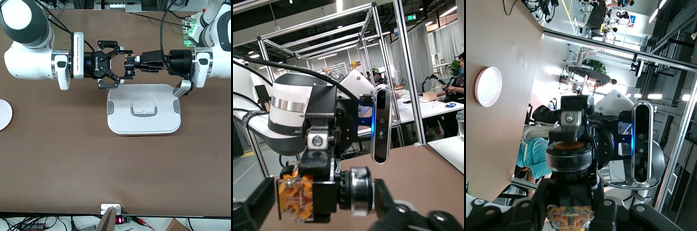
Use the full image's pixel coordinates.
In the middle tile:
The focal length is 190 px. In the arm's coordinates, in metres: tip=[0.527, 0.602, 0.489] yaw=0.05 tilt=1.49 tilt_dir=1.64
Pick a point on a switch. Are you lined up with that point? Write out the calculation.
Switch: pixel (322, 192)
Spot straight below the gripper: (325, 184)
Offset right in the image: about 0.001 m
Offset up in the image: about -0.025 m
Image right, in the arm's axes = (cos(yaw), sin(yaw)) = (cos(0.05), sin(0.05)) = (0.999, 0.050)
Image up, in the arm's axes = (-sin(yaw), cos(yaw)) = (-0.050, 0.999)
Move = offset right * image right + offset up * image up = 0.001 * (0.999, 0.050) + (-0.025) * (-0.050, 0.999) = (0.002, -0.025) m
New position = tip + move = (0.527, 0.602) + (0.002, -0.025) = (0.529, 0.577) m
Length of the move = sqrt(0.002^2 + (-0.025)^2) = 0.025 m
Lined up (within 0.02 m)? 0.025 >= 0.02, so no
